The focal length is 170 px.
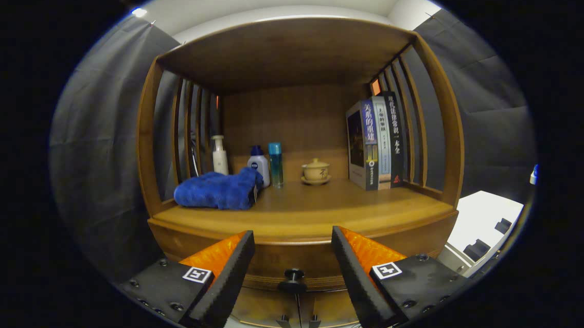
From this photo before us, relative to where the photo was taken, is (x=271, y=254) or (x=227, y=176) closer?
(x=271, y=254)

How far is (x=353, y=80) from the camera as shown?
1.557ft

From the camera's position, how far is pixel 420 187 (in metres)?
0.266

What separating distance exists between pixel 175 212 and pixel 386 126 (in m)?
0.502

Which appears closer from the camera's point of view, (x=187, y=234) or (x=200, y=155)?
(x=187, y=234)

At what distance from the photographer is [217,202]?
11.17 inches

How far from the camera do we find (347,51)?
288 millimetres

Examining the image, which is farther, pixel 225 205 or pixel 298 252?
pixel 225 205

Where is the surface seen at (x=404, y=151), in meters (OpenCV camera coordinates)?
(0.267, -0.030, 0.325)

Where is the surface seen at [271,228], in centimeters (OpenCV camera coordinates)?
(-2.9, 10.5, 21.6)

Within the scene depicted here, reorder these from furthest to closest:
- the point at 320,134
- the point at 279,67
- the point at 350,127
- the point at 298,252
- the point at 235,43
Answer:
the point at 320,134 → the point at 350,127 → the point at 279,67 → the point at 235,43 → the point at 298,252

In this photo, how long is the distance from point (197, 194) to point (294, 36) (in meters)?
0.414

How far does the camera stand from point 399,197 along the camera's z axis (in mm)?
270

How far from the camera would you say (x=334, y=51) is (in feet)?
0.965

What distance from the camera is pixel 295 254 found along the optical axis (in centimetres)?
16.9

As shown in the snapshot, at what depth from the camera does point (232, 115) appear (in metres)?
0.571

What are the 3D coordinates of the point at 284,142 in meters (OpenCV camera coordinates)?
(-0.026, -0.082, 0.554)

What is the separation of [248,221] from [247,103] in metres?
0.490

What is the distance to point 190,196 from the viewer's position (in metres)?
0.279

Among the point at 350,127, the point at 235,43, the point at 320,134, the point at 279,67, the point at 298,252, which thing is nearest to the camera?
the point at 298,252

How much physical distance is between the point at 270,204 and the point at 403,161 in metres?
0.320

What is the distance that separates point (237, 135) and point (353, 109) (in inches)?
15.96

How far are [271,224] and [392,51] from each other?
502mm
